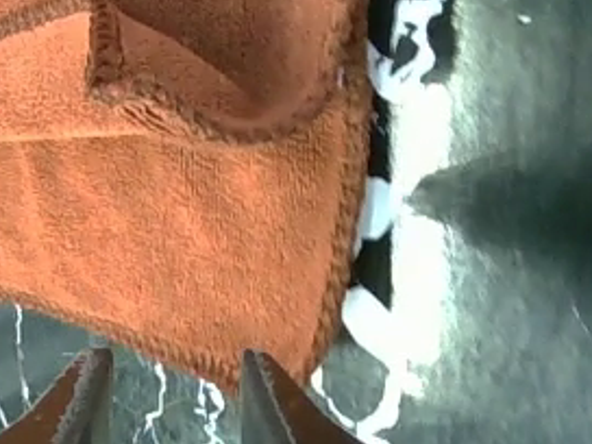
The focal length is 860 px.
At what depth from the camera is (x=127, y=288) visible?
0.226 metres

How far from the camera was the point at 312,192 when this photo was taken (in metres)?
0.186

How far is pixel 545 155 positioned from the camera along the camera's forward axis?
0.164 meters

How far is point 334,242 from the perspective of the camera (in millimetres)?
185

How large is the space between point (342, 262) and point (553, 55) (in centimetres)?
5.9

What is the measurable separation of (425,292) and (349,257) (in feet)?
0.057

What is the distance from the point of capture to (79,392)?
0.375ft

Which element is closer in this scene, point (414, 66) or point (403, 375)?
point (414, 66)

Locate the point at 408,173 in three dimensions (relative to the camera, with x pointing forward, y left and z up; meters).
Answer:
(0.180, -0.022, 0.010)

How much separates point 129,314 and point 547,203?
11.4 cm

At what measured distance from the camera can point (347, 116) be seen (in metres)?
0.177

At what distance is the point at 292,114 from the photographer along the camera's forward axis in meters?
0.174

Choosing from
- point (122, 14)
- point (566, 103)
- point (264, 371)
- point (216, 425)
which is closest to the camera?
point (264, 371)

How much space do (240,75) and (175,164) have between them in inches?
1.29

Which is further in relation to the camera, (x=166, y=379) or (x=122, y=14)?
(x=166, y=379)

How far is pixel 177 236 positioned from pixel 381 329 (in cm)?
5.6

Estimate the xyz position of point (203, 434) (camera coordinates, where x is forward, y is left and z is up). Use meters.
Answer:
(0.232, 0.026, -0.058)

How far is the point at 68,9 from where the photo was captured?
0.199 metres

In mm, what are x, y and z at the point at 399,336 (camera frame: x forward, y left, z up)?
(191, -22, -25)

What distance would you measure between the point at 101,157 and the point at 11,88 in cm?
2.9

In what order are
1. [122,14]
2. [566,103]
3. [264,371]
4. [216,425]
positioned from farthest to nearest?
1. [216,425]
2. [122,14]
3. [566,103]
4. [264,371]

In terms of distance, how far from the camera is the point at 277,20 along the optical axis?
176mm

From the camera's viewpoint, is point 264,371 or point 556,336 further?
point 556,336
